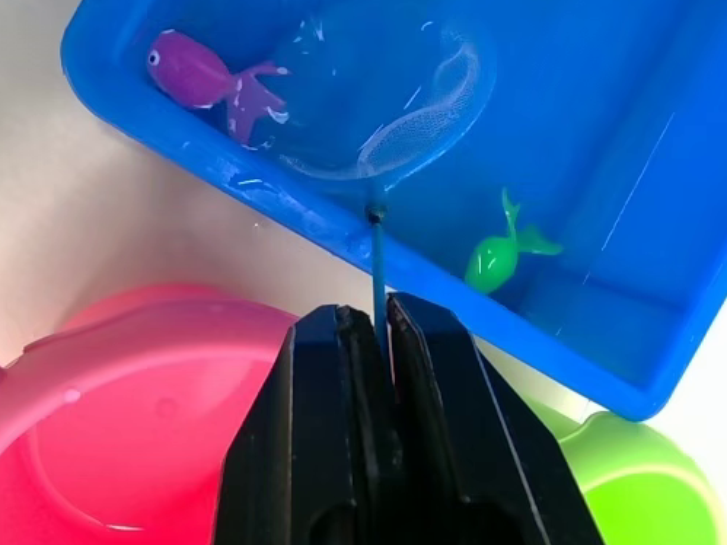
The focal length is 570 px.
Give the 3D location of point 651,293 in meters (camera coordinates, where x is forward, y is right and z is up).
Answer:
(0.192, 0.095, -0.007)

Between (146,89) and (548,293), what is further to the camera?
(548,293)

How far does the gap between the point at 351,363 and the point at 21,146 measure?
5.67 inches

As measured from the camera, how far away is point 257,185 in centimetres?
11.9

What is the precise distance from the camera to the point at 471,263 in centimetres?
20.9

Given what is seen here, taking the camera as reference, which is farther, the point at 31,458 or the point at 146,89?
the point at 31,458

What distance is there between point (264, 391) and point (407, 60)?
150mm

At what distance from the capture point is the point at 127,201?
178mm

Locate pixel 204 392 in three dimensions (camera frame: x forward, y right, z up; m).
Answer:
(0.194, -0.055, -0.041)

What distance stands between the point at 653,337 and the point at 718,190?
5.5 cm

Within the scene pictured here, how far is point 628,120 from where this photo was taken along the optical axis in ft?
0.733

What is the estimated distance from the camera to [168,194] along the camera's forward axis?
7.14 inches

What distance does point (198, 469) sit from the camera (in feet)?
0.652

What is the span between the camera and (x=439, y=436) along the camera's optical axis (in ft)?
0.201

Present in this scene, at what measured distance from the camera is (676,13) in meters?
0.226

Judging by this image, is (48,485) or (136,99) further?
(48,485)

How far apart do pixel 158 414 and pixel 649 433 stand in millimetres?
156
